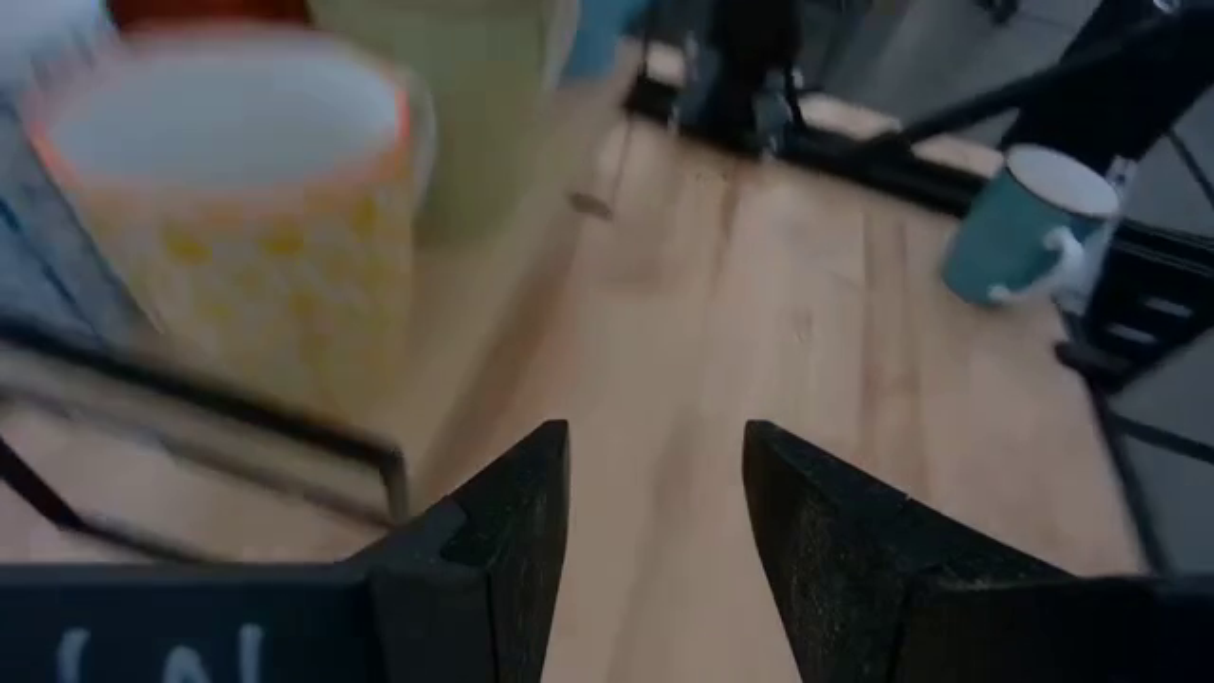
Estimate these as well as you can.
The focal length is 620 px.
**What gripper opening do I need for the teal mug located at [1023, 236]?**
10.0 cm

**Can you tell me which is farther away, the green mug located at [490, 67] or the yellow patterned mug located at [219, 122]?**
the green mug

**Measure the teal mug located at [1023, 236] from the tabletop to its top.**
12.1 cm

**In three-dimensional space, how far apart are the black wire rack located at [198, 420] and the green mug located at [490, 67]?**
16.1 cm

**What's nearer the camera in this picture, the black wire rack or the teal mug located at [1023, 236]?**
the black wire rack

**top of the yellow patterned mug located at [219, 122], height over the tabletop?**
25.5 cm

